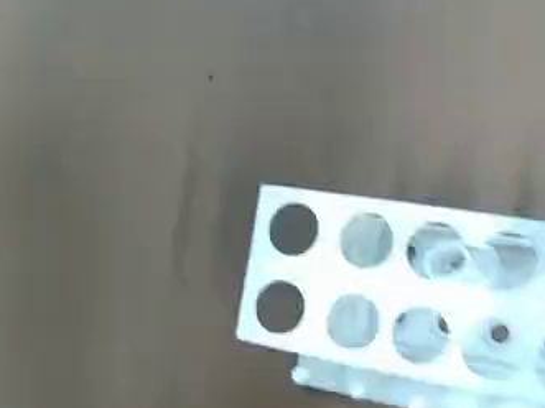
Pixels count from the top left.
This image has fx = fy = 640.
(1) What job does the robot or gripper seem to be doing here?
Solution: It may be about to put something into the holder or take something out, but no action is clearly shown.
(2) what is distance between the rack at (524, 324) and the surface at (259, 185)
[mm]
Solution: 190 mm
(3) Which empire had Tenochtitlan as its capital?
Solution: Tenochtitlan was the capital of the Aztec Empire.
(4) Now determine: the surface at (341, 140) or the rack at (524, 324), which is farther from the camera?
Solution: the surface at (341, 140)
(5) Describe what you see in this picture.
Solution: A white holder with rows of round holes sits on a plain brownish surface, running off the right side of the view. Some pale or clear parts can be seen through several of the holes. The rest of the surface is mostly bare, and the picture is a bit blurry.
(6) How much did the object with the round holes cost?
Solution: The photo can't tell me that.
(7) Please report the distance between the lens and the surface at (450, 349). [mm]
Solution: 238 mm
